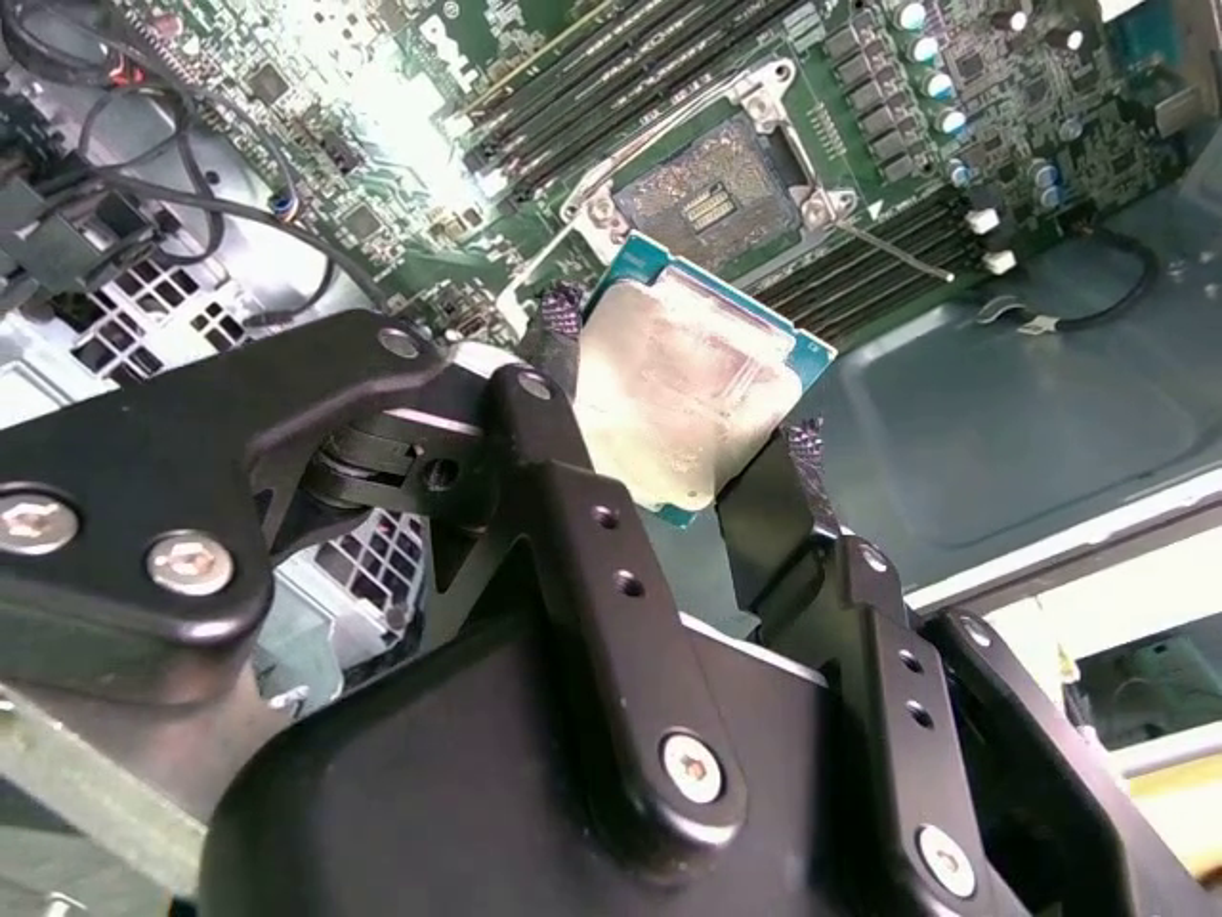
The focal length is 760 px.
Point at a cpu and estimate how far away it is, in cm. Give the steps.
Position in the image: (692, 383)
Opposite edges: (580, 329), (762, 442)
Size in pixels = √((762 - 580)² + (442 - 329)²) = 214 px
Real size ≈ 4.2 cm
Distance from the camera = focal length × real size / size in pixels = 760 × 4.2 / 214 = 14.9 cm
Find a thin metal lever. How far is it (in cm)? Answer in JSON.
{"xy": [894, 247], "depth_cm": 30.7}
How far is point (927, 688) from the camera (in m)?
0.090
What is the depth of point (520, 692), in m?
0.069
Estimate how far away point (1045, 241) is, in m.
0.306
